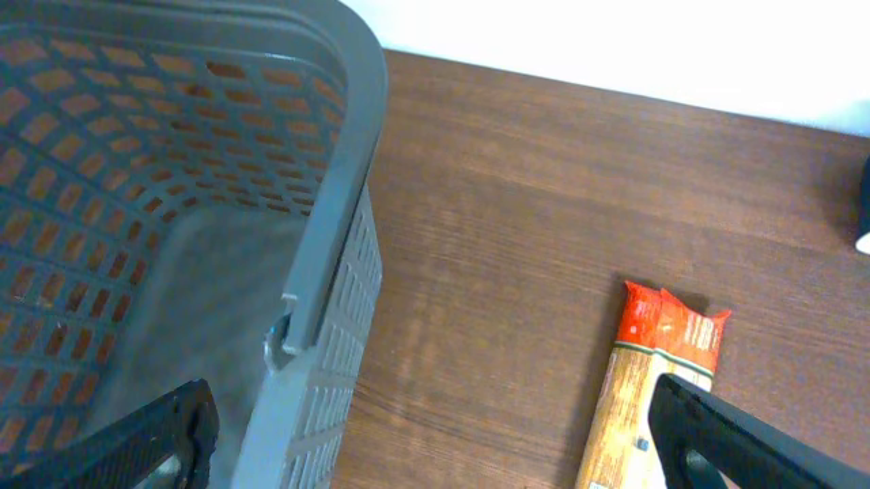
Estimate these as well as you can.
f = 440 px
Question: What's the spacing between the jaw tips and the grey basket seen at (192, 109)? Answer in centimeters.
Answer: about 31.2 centimetres

